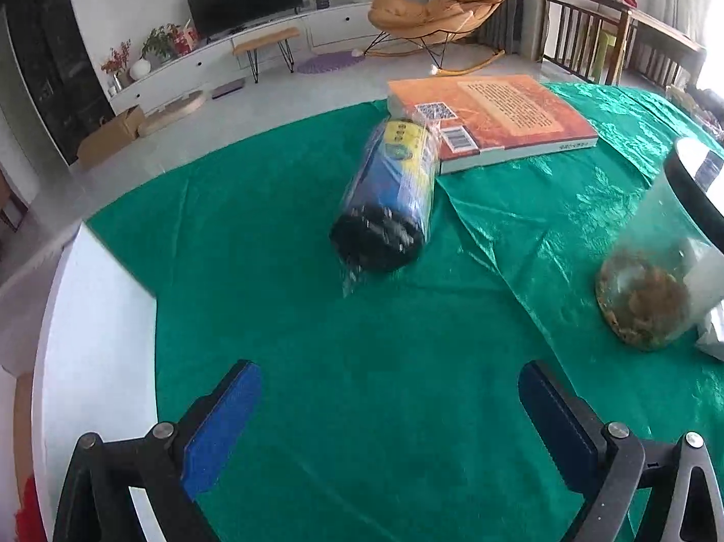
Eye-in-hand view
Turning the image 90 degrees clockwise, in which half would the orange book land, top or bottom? bottom
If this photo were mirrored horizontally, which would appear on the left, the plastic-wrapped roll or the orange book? the orange book
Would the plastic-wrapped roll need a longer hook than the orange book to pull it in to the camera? no
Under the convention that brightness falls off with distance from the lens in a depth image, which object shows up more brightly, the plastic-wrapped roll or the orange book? the plastic-wrapped roll
